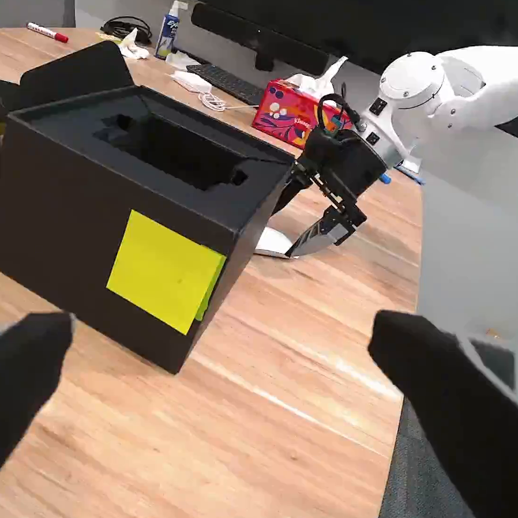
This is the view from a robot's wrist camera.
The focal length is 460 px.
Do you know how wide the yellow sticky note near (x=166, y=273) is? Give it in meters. It measures about 0.080 m.
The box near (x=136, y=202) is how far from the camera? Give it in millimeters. About 337 mm from the camera.
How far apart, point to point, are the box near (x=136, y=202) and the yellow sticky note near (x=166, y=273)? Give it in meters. I get 0.060 m.
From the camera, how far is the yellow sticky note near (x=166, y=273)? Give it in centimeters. Around 34.8 cm.
